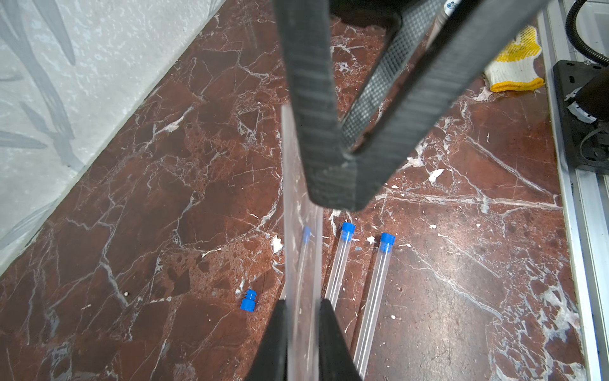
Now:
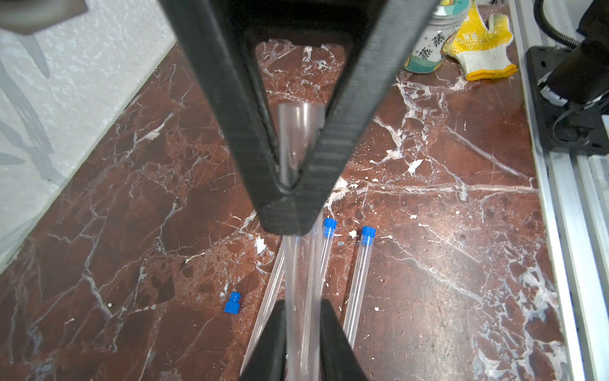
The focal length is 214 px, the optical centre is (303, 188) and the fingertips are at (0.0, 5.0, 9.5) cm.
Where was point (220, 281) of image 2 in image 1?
[236, 277]
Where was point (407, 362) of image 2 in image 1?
[423, 372]
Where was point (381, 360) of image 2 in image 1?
[397, 369]
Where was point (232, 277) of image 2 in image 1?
[248, 274]
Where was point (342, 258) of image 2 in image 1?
[359, 264]
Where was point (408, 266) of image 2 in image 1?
[426, 276]
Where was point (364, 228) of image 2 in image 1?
[383, 235]
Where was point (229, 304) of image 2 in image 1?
[245, 301]
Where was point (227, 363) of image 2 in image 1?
[241, 360]
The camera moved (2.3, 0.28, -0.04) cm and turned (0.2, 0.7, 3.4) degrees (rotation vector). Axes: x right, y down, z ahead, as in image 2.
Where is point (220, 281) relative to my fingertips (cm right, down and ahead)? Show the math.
Same point in image 1: (236, 277)
Lens distortion: small
Without the rotation = (236, 277) rotated by (-0.2, -0.7, -3.4) degrees = (238, 282)
Parallax in x = 238 - 220 = 18 px
Pixels from centre = 238 - 303 = -65 px
Depth = (focal length · move right - pixels from centre · move ahead) / parallax = (214 · 2.3 - (-65) · (-0.04)) / 18 = (492.2 - 2.6) / 18 = 489.6 / 18 = 27.2 cm
Right of the camera ≈ -10.7 cm
Down from the camera ≈ 11.0 cm
Offset = (right, down, depth) - fingertips = (-10.7, 11.0, 27.2) - (0.0, 5.0, 9.5) = (-10.7, 6.0, 17.7) cm
Between the fingers? no
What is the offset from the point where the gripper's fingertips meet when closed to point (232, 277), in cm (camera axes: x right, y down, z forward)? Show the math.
Same point in image 1: (248, 274)
Lens distortion: small
Without the rotation = (248, 274) rotated by (-0.2, -0.7, -3.4) degrees = (250, 278)
Parallax in x = 250 - 232 = 18 px
Pixels from centre = 250 - 303 = -53 px
Depth = (focal length · move right - pixels from centre · move ahead) / parallax = (214 · 2.3 - (-53) · (-0.04)) / 18 = (492.2 - 2.12) / 18 = 490.08 / 18 = 27.2 cm
Right of the camera ≈ -9.1 cm
Down from the camera ≈ 10.5 cm
Offset = (right, down, depth) - fingertips = (-9.1, 10.5, 27.2) - (0.0, 5.0, 9.5) = (-9.1, 5.5, 17.7) cm
Between the fingers? no
